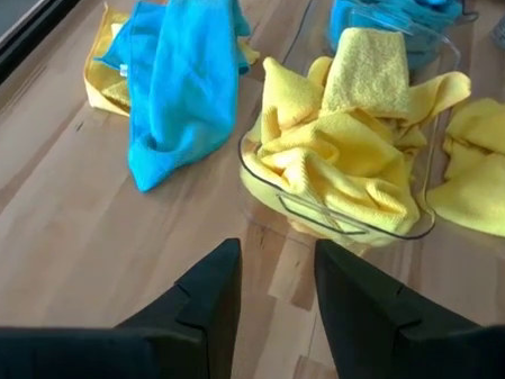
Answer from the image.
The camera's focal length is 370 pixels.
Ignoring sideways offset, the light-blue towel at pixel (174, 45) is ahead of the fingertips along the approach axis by 13.6 in.
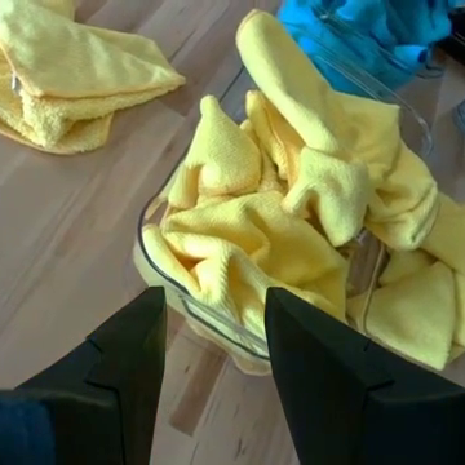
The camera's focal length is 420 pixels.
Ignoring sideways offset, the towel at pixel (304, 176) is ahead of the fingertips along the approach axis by 6.0 in.
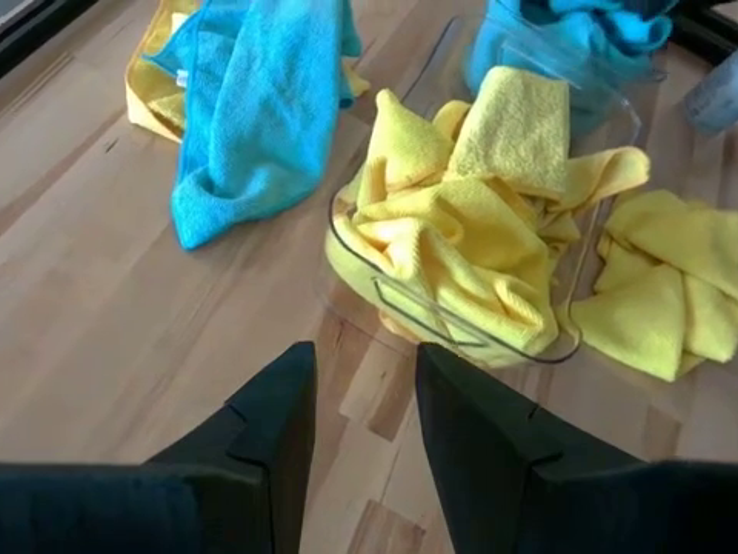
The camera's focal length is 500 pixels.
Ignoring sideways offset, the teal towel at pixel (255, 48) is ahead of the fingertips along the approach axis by 13.8 in.
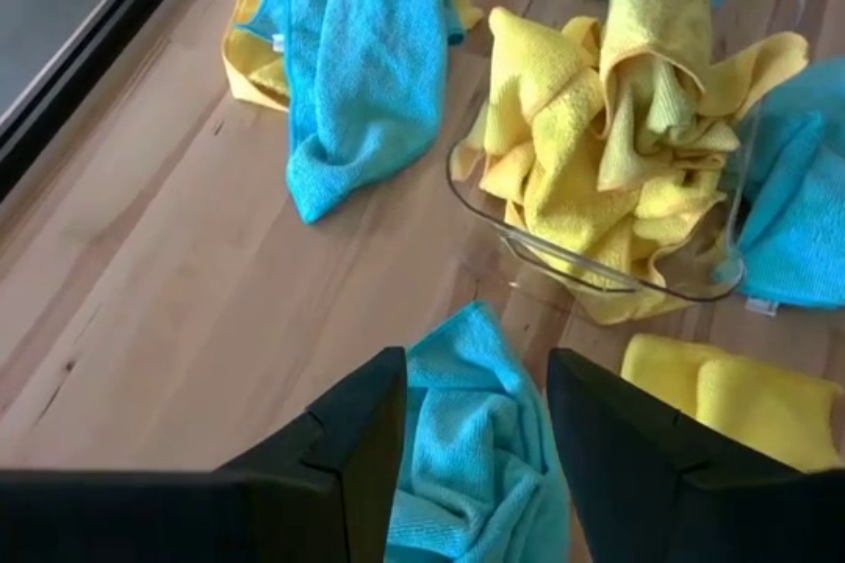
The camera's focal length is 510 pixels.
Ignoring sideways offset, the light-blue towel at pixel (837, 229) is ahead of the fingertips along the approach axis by 9.5 in.
